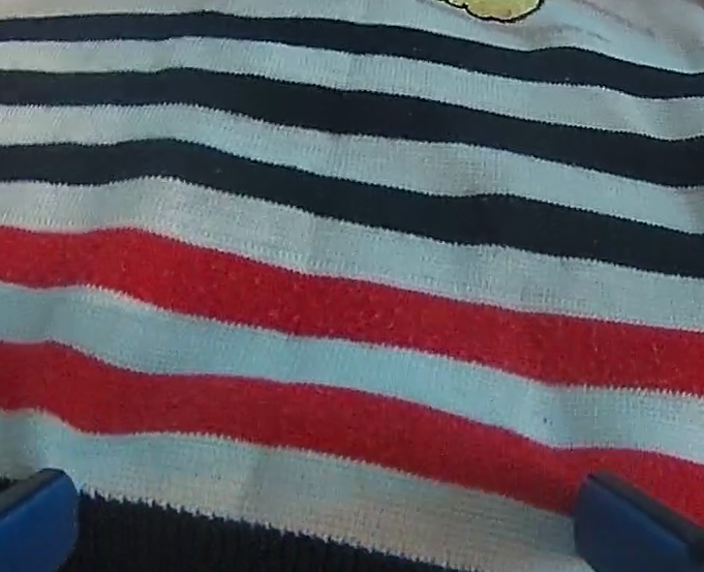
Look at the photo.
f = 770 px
- deeper object, the point at 602,483 vs the point at 313,290: the point at 313,290
- the point at 251,295 depth: 0.18 m
- depth of the point at 620,54: 0.24 m
- the point at 539,456 z-depth: 0.16 m
- straight-line distance the point at 602,483 to the point at 539,456: 0.03 m
- far object the point at 55,391 vs the point at 277,146: the point at 277,146
